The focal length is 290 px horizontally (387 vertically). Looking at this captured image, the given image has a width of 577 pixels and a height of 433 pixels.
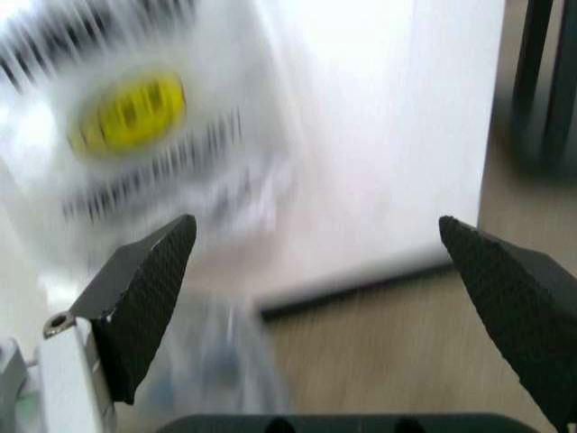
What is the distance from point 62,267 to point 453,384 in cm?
55.4

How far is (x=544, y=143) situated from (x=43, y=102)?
2.986 feet

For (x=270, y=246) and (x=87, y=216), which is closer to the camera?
(x=87, y=216)

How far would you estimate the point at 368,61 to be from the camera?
396 mm

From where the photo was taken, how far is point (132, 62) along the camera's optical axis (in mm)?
351

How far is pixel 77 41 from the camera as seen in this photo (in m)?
0.327

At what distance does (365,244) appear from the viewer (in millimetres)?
529

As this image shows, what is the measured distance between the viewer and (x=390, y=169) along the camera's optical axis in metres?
0.467

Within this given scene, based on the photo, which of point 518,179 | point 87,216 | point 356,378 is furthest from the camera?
point 518,179

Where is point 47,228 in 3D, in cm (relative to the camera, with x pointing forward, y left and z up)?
(37.2, 30.6, -0.9)

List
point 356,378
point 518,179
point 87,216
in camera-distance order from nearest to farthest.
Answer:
point 87,216 < point 356,378 < point 518,179

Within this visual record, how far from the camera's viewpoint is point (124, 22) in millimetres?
338

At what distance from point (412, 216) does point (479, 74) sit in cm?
18.7

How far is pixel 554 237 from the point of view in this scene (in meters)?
0.520

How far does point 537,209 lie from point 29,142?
0.836 meters

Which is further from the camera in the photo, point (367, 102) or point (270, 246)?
point (270, 246)

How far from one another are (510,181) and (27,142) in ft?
2.792

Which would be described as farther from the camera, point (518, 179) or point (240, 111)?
point (518, 179)

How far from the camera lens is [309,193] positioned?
1.556ft

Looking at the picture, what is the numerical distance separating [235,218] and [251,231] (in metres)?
0.041

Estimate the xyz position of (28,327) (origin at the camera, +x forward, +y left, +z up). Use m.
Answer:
(0.545, 0.485, -0.152)

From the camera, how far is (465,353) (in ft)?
1.428

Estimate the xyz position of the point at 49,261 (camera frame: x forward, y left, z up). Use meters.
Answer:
(0.385, 0.315, -0.042)
